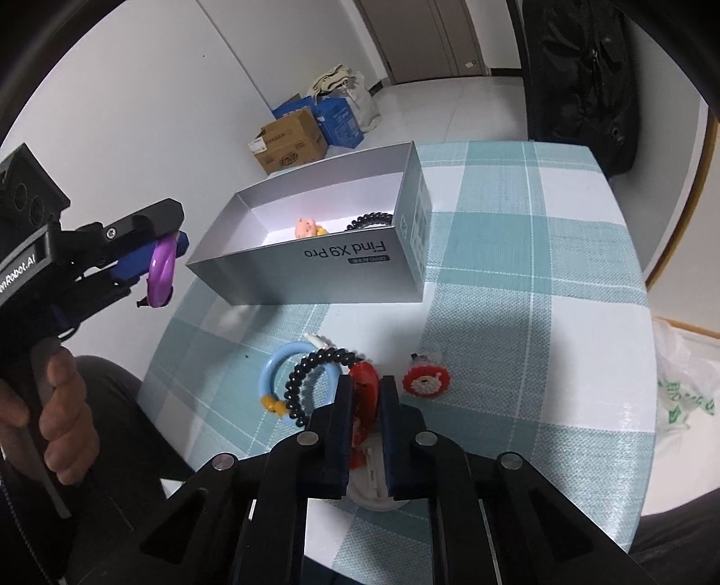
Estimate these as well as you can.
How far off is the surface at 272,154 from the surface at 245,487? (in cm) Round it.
119 centimeters
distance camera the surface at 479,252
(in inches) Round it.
7 inches
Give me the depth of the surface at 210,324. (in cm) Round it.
24 centimeters
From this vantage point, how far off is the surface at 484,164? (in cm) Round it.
22 centimeters
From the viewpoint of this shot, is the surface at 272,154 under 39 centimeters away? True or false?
False
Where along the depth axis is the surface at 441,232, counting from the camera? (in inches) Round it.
8 inches
